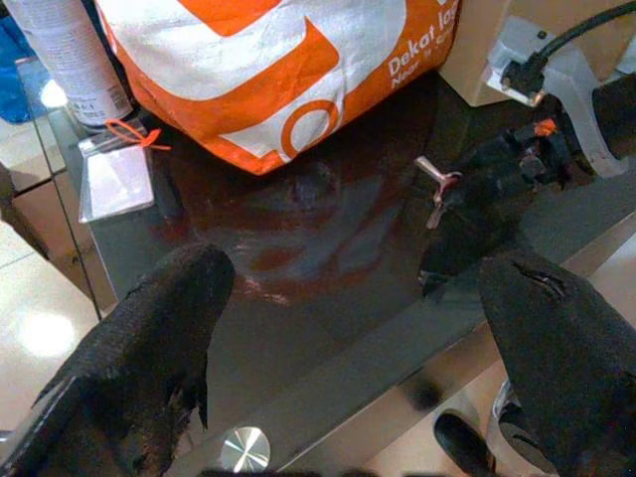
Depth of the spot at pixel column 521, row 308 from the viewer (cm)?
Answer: 8.2 cm
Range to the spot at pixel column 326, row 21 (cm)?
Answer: 29.1 cm
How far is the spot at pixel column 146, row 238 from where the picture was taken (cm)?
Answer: 34.3 cm
